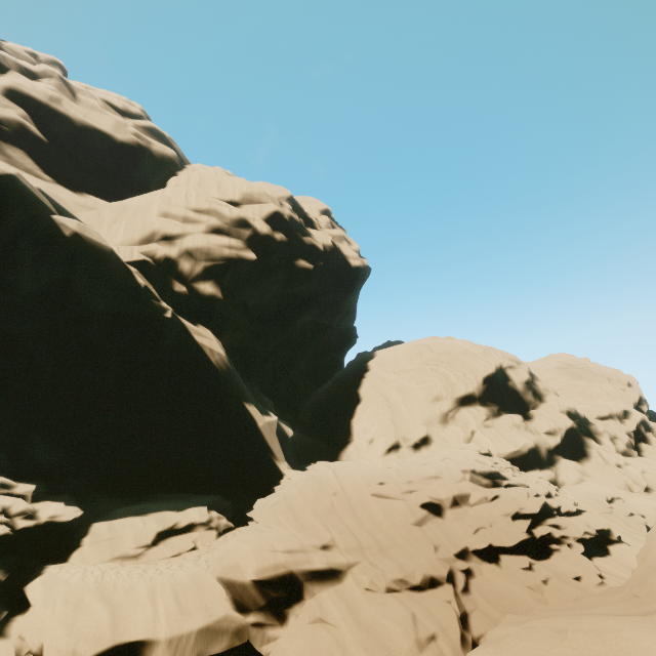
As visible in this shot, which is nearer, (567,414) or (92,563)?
(92,563)

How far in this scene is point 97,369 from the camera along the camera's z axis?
51.9 feet

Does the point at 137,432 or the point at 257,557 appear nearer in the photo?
the point at 257,557

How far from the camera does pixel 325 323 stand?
35.9m

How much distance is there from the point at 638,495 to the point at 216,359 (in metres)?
30.6

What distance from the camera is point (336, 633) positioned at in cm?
830

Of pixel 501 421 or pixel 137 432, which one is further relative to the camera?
pixel 501 421

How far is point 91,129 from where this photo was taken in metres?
32.6

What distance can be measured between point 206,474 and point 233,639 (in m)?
8.92

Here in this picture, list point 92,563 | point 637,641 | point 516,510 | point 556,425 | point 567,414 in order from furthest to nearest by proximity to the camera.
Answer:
1. point 567,414
2. point 556,425
3. point 516,510
4. point 92,563
5. point 637,641

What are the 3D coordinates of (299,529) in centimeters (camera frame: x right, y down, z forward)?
(-94, 671, 1093)

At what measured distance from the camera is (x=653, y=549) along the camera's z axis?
693 centimetres

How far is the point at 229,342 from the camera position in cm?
2462

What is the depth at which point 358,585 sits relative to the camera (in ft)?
31.7

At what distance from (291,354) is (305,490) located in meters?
18.6

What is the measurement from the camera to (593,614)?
6.37 m

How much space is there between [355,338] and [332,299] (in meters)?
7.34

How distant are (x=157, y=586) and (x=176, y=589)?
1.81ft

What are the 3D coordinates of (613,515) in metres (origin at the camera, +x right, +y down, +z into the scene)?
(16.01, 10.49, 18.39)

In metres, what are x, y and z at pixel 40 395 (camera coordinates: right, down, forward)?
(-12.84, 3.00, 14.65)

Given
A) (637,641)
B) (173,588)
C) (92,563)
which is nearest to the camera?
(637,641)

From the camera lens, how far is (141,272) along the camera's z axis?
64.7 ft

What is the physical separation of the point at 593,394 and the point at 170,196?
50.3m
